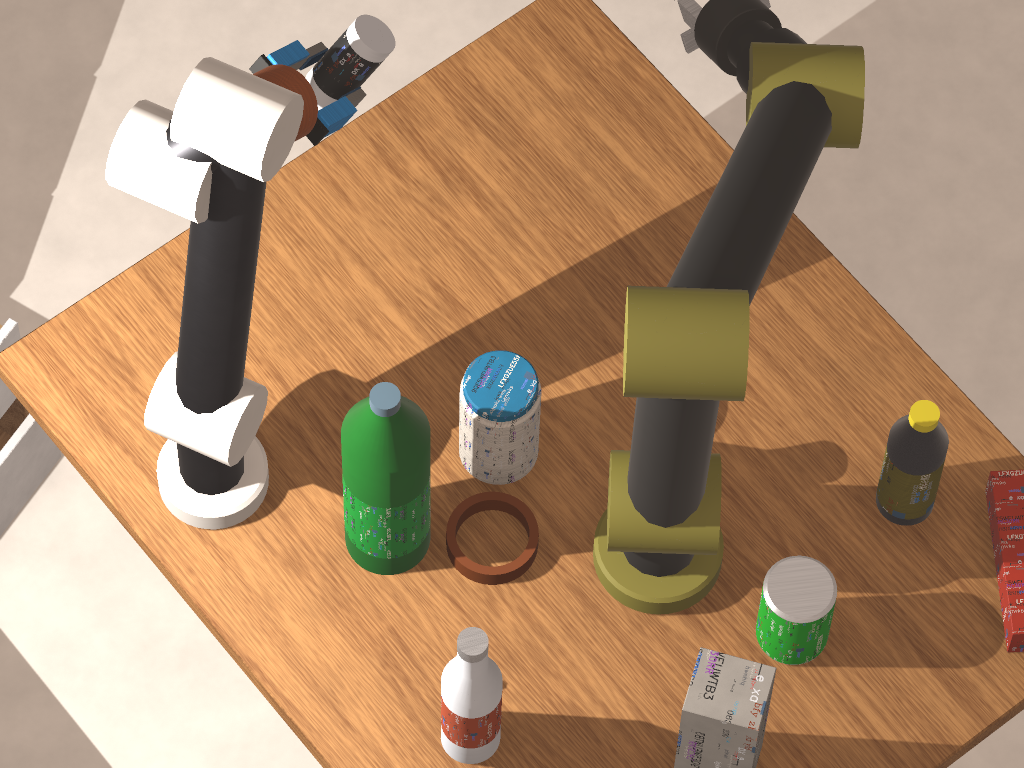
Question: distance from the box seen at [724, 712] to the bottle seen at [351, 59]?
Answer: 0.73 m.

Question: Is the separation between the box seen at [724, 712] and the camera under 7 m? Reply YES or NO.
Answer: YES.

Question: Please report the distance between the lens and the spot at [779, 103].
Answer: 3.96 m.

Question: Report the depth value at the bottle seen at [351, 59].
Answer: 4.01 m.

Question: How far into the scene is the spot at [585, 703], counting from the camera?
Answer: 4.13 m.

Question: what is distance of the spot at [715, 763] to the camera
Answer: 4.01 m.

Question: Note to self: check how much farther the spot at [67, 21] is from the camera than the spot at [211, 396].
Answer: 1.34 m.

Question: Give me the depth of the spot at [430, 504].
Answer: 4.14 m.

